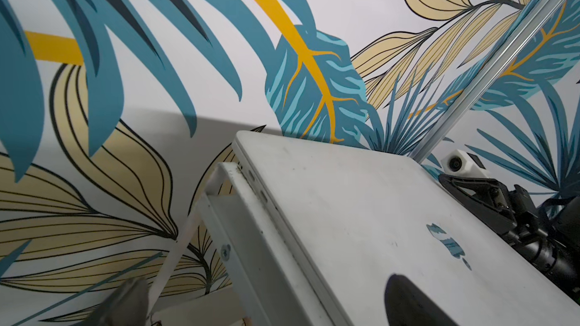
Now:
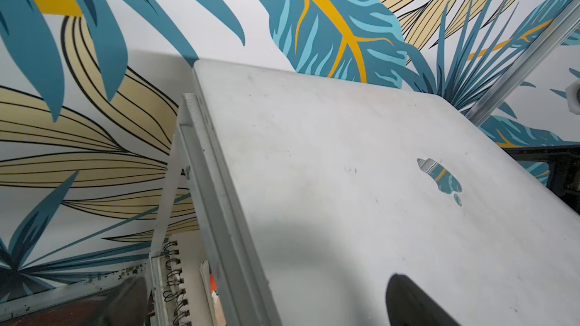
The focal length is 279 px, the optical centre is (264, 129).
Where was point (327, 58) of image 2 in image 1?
[308, 114]
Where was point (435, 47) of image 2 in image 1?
[387, 107]
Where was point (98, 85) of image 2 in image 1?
[81, 139]
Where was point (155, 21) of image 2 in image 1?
[160, 74]
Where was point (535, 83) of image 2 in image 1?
[453, 139]
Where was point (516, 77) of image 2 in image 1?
[439, 133]
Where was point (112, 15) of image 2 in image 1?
[116, 66]
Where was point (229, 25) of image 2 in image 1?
[230, 82]
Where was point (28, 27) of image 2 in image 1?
[14, 72]
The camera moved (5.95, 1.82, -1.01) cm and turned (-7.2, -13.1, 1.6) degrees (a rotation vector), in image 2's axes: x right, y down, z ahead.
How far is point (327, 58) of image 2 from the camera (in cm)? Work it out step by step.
Match in image 1: (308, 114)
Lens distortion: small
Corrected for the turn = (308, 114) rotated by (7.2, 13.1, -1.6) degrees = (377, 74)
Disparity in x = 377 − 327 = 50 px
Pixels from centre = 377 − 264 = 113 px
Depth = (focal length × move right − pixels from centre × move ahead) ÷ disparity = (279 × 5.95 − 113 × (-1.01)) ÷ 50 = (1660.05 − (-114.13)) ÷ 50 = 1774.18 ÷ 50 = 35.5 cm
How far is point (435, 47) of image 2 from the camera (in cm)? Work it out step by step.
Match in image 1: (387, 107)
Lens distortion: small
Corrected for the turn = (387, 107) rotated by (7.2, 13.1, -1.6) degrees = (476, 60)
Disparity in x = 476 − 435 = 41 px
Pixels from centre = 476 − 264 = 212 px
Depth = (focal length × move right − pixels from centre × move ahead) ÷ disparity = (279 × 5.95 − 212 × (-1.01)) ÷ 41 = (1660.05 − (-214.12)) ÷ 41 = 1874.17 ÷ 41 = 45.7 cm
